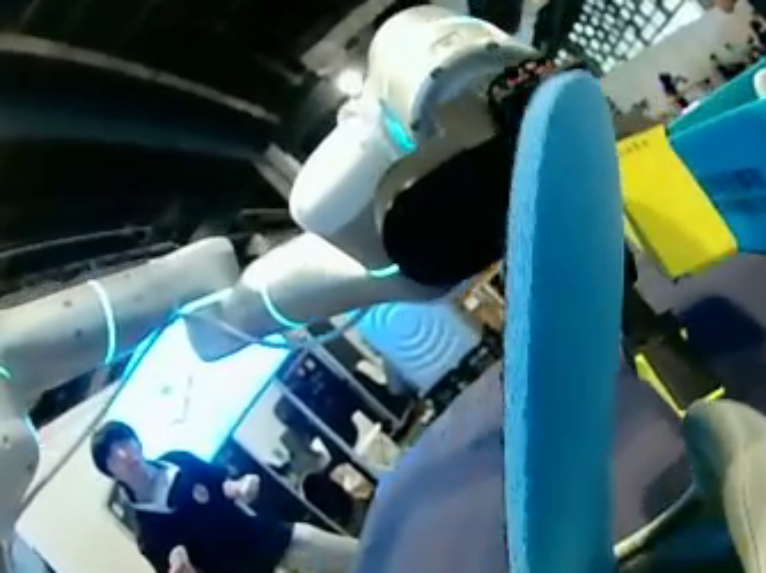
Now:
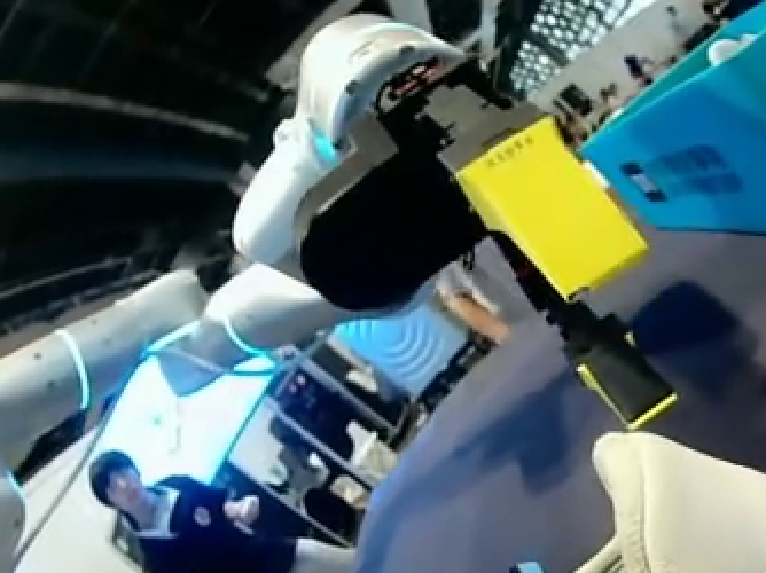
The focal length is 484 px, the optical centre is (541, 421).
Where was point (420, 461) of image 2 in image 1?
[435, 450]
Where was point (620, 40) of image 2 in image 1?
[656, 56]
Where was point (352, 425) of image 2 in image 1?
[357, 414]
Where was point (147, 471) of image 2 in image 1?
[149, 443]
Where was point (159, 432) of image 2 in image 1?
[167, 402]
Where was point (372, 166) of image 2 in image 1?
[463, 147]
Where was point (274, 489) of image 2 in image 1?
[275, 470]
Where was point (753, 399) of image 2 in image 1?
out of view
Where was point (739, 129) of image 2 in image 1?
out of view
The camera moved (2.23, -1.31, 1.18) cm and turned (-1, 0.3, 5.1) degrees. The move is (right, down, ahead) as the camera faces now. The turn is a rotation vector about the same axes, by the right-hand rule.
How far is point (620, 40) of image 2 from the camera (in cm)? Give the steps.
In image 1: (656, 56)
Lens distortion: too large to triangulate
Depth by eye ≈ 509.3 cm
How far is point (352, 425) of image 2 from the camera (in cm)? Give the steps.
In image 1: (357, 414)
Lens distortion: too large to triangulate
Depth by eye ≈ 431.2 cm
